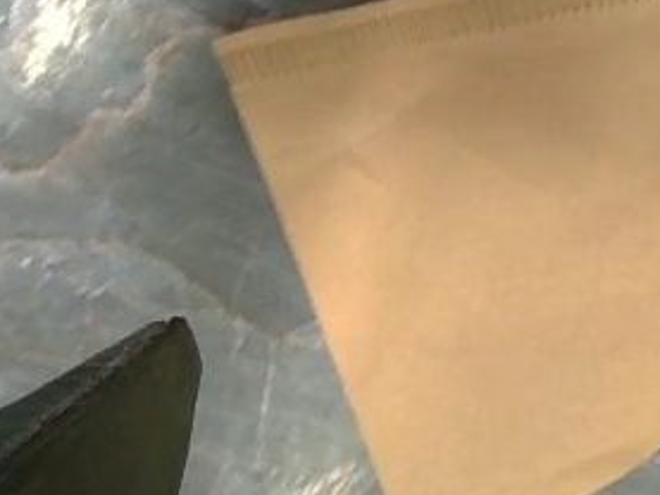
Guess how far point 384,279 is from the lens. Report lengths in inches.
7.2 in
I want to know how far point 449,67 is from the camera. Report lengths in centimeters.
16.3 cm
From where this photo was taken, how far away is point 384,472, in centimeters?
20.5 cm
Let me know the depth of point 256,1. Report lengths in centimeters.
16.1 cm
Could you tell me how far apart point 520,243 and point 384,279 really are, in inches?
1.0 in
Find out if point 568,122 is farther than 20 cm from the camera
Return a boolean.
false
